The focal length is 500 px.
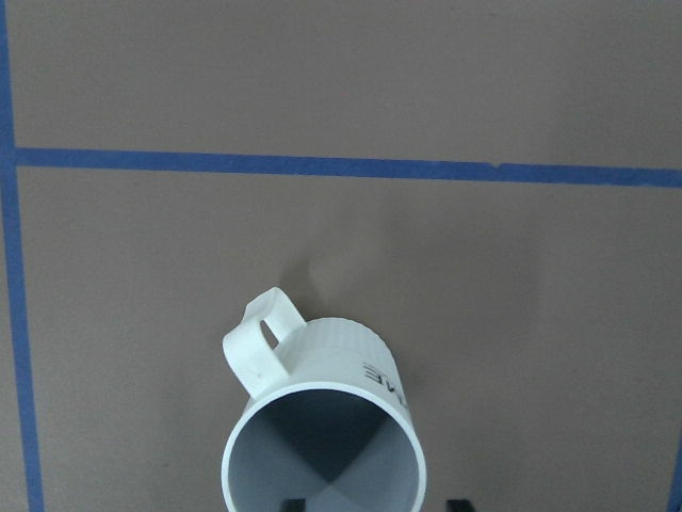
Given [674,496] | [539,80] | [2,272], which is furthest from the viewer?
[674,496]

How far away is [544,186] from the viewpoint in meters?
0.271

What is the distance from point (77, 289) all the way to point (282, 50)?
0.580 ft

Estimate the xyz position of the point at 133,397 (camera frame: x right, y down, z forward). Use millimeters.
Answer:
(-124, 83, 296)

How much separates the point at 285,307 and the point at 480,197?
122 millimetres

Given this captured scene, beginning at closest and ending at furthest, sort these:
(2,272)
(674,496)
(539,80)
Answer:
(539,80) < (2,272) < (674,496)

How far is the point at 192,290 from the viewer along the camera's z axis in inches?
11.17

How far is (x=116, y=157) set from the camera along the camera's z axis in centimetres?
27.0

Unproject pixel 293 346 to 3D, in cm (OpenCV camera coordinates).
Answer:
(-2.4, 4.3, 24.4)

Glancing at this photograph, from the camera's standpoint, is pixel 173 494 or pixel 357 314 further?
pixel 173 494

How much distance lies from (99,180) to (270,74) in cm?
11.1

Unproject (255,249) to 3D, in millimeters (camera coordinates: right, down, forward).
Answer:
(-49, -6, 279)

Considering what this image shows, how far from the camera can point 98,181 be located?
0.273m

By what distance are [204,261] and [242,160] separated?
0.061 meters

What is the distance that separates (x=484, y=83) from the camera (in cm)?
26.2

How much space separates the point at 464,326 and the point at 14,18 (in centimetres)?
29.4

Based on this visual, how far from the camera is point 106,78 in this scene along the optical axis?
0.262 m

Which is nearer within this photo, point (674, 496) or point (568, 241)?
point (568, 241)

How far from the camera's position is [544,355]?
11.39 inches

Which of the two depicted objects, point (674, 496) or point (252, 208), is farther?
point (674, 496)

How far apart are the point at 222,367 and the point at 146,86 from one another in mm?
161

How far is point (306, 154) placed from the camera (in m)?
0.269

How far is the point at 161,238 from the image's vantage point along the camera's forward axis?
0.278 meters
